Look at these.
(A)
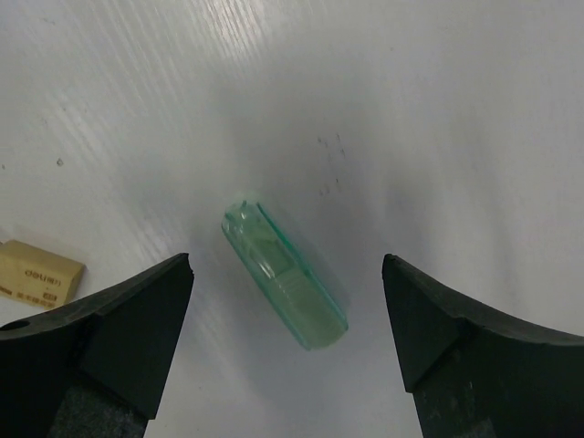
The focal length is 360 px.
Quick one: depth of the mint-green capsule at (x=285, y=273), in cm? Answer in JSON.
{"result_cm": 16.2}
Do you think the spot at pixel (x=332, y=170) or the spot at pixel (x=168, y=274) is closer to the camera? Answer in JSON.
{"result": "spot at pixel (x=168, y=274)"}
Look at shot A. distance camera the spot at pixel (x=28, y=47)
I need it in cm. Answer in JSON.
{"result_cm": 12.9}
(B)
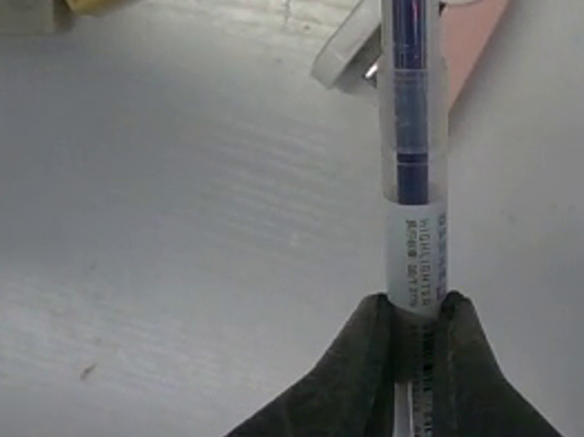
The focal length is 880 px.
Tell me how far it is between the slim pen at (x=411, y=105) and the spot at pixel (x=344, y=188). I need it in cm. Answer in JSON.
{"result_cm": 15.6}
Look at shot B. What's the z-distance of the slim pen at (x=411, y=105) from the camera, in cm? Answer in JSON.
{"result_cm": 12.5}
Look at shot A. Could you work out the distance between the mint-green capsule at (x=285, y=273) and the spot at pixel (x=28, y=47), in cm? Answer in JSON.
{"result_cm": 13.2}
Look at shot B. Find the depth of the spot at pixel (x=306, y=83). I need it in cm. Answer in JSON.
{"result_cm": 27.9}
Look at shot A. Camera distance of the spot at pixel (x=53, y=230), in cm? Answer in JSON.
{"result_cm": 15.6}
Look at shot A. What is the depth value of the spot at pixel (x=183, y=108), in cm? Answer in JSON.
{"result_cm": 14.2}
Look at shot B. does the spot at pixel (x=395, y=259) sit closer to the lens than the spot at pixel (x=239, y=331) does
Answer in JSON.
{"result": true}
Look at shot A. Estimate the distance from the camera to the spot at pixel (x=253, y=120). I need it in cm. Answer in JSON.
{"result_cm": 14.6}
